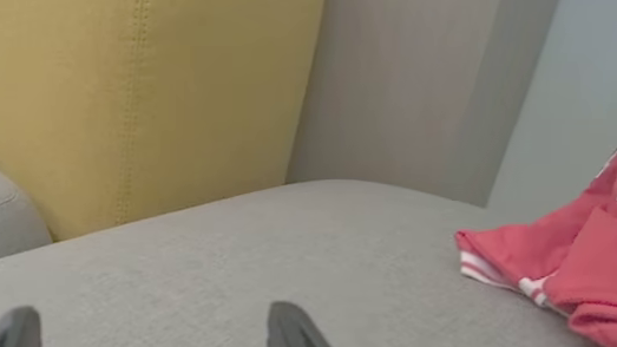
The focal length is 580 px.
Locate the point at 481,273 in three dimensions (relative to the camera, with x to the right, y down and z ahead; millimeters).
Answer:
(103, 63, 385)

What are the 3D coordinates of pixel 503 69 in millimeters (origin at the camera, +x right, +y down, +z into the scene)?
(214, -114, 766)

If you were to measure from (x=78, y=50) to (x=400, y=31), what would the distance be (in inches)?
14.46

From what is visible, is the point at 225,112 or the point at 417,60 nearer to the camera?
the point at 225,112

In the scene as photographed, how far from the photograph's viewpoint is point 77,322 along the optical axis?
234 mm

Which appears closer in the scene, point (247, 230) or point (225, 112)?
point (247, 230)

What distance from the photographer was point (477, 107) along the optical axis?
72.6 centimetres

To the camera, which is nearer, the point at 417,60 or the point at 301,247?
the point at 301,247

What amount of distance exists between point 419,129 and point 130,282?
495mm

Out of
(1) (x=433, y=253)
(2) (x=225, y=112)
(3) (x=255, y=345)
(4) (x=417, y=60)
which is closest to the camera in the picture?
(3) (x=255, y=345)

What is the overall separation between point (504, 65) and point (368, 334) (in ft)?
1.803

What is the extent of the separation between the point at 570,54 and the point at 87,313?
0.791 metres

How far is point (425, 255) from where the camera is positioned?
1.352ft

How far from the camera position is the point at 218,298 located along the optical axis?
28.2 centimetres

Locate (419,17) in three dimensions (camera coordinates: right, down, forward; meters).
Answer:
(0.113, -0.165, 0.711)

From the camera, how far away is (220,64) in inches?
22.52

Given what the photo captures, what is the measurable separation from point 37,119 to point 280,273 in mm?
359

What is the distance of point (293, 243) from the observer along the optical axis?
383mm

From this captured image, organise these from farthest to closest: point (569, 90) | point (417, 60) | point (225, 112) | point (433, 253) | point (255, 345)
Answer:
point (569, 90) > point (417, 60) > point (225, 112) > point (433, 253) > point (255, 345)

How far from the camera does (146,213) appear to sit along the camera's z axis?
0.557m

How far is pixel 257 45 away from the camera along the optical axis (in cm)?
61.1

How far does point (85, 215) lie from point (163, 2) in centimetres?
21.2

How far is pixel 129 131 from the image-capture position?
526mm
